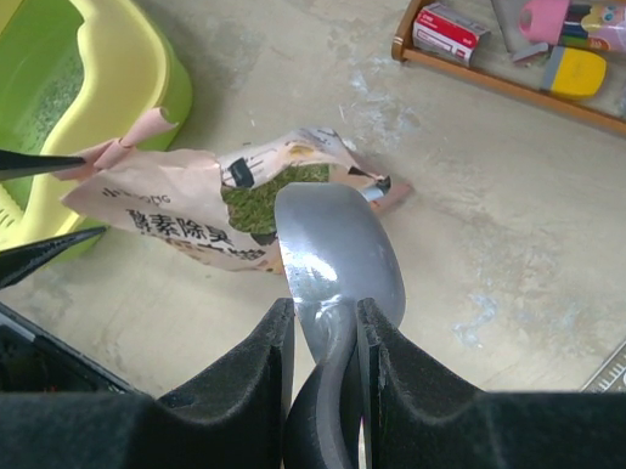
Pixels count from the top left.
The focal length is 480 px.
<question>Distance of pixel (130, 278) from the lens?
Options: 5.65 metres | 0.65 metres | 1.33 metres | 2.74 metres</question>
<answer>0.65 metres</answer>
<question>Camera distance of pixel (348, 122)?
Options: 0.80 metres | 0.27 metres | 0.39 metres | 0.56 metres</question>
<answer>0.56 metres</answer>
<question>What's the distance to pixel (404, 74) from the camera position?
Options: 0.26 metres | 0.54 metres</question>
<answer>0.54 metres</answer>
